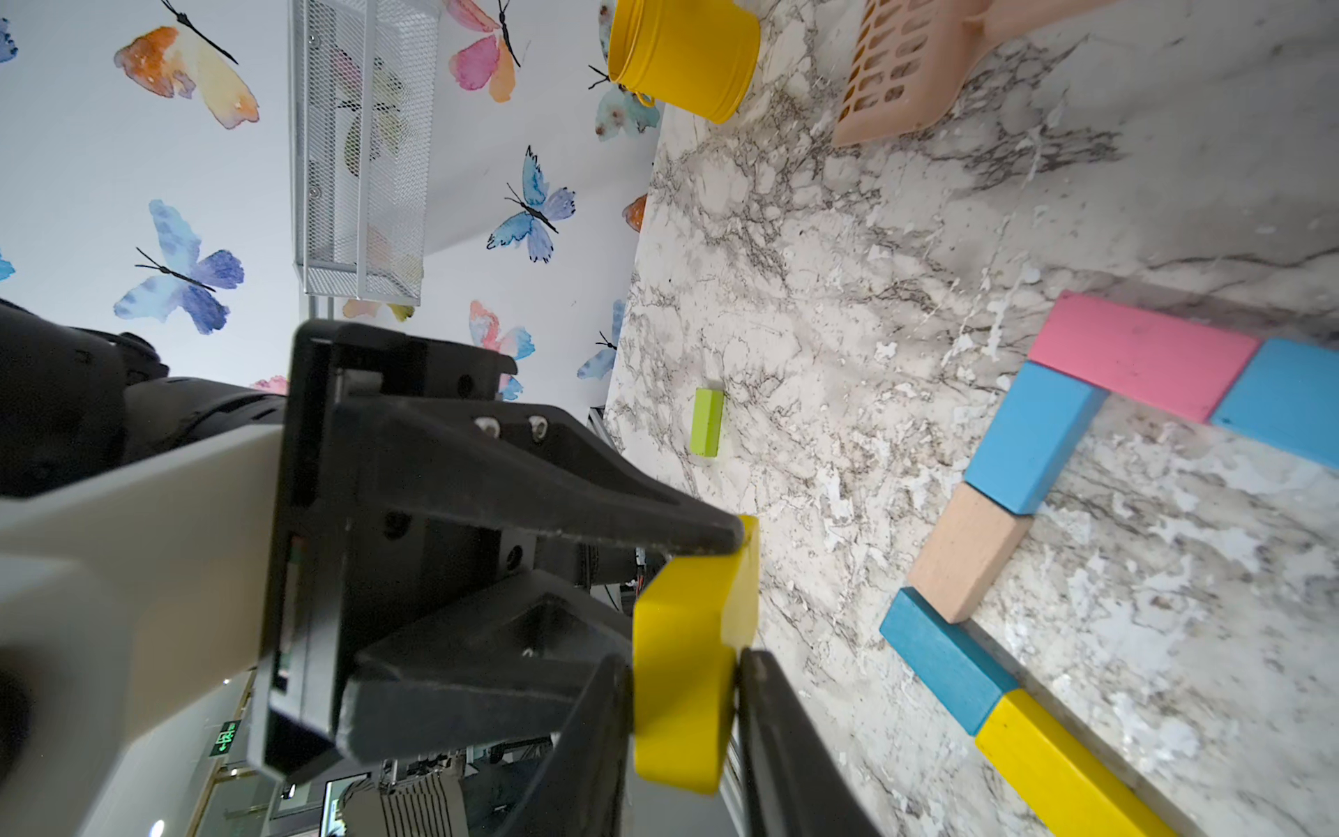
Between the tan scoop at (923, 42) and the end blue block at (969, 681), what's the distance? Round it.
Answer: 0.31 m.
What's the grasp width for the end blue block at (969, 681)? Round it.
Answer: 0.03 m.
